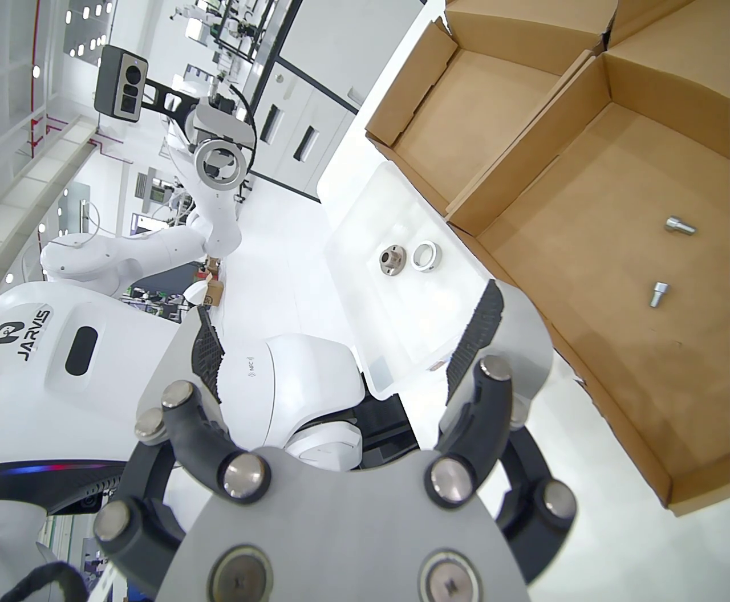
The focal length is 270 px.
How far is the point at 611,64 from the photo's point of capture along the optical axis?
22.7 cm

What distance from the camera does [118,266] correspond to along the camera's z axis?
50.5cm

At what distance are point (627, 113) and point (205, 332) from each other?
42.4cm

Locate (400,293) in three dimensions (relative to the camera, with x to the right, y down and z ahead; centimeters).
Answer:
(8.1, 0.7, 47.2)

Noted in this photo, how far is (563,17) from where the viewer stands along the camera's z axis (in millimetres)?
261

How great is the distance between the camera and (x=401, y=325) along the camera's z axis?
45.5cm

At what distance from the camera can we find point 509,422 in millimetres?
65

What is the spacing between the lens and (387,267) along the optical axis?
0.48m

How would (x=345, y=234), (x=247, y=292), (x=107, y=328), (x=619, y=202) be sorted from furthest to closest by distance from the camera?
(x=247, y=292) > (x=345, y=234) > (x=107, y=328) > (x=619, y=202)

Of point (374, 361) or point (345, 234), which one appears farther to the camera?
point (345, 234)

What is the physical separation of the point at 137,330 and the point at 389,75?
730 millimetres

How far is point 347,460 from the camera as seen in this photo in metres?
0.47

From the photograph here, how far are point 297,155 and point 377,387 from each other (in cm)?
89.7

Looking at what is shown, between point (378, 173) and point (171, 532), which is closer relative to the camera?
point (171, 532)

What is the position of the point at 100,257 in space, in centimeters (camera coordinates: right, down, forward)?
(-44.4, -5.6, 47.2)

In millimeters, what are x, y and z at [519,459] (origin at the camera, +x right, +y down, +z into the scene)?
(47, 48, 73)

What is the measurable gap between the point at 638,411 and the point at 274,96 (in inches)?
40.75

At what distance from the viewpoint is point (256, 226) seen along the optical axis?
3.99 m

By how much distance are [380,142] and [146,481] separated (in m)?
0.60

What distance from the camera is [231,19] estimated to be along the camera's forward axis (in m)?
2.57

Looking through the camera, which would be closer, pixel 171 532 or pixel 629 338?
pixel 171 532

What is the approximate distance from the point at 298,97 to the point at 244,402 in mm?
877

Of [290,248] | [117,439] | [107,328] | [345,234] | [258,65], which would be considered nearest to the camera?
[117,439]
